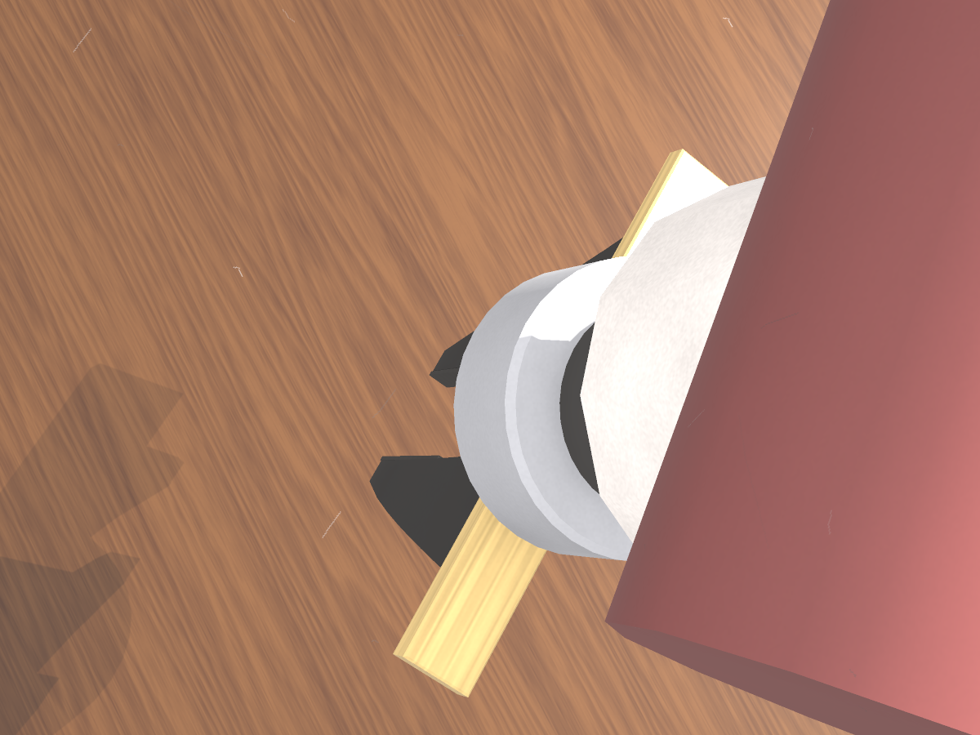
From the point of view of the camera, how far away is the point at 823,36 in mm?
231

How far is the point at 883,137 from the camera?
7.99 inches

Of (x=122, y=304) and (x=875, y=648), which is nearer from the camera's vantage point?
(x=875, y=648)

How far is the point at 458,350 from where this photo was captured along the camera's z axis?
0.421 m

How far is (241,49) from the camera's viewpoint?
54.5 cm

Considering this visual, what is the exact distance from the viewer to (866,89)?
20.9 centimetres

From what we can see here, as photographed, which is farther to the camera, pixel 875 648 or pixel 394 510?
pixel 394 510

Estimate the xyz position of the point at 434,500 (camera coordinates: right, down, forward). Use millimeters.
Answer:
(-12, 29, 374)

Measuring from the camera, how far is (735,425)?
0.202 m

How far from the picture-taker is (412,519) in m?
0.378

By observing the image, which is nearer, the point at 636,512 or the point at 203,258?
the point at 636,512

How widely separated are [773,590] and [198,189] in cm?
37.8

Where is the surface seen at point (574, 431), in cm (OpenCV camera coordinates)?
(1.5, 1.2, 31.0)

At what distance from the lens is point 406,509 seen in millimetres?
386

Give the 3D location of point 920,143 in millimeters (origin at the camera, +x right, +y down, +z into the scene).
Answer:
(50, -26, 198)

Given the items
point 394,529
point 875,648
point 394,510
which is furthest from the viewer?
point 394,529

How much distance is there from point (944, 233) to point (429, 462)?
0.704ft

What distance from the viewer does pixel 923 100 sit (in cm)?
20.1

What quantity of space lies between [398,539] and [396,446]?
0.029 m

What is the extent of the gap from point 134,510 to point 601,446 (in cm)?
28.0

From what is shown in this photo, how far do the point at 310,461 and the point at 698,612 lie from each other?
33.5cm

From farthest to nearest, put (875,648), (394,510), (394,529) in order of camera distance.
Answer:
(394,529), (394,510), (875,648)
